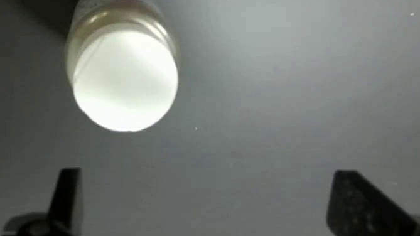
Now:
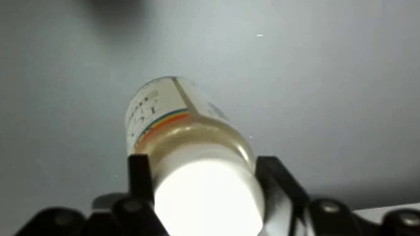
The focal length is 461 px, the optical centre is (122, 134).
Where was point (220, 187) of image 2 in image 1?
moved
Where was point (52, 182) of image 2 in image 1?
out of view
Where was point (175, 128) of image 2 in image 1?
moved
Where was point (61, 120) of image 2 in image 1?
[185, 203]
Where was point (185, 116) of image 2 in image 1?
moved
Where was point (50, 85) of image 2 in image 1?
[161, 167]
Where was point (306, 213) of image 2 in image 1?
on the gripper
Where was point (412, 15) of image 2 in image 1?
out of view
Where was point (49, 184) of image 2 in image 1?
out of view
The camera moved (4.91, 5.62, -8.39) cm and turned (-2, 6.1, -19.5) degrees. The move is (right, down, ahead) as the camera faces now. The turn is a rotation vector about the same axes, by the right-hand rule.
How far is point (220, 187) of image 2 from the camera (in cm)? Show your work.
Same point in image 1: it moved, so can't triangulate
Depth by eye ≈ 15.5 cm
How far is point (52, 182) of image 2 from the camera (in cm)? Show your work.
Same point in image 1: out of view, so can't triangulate
Depth by eye ≈ 45.0 cm
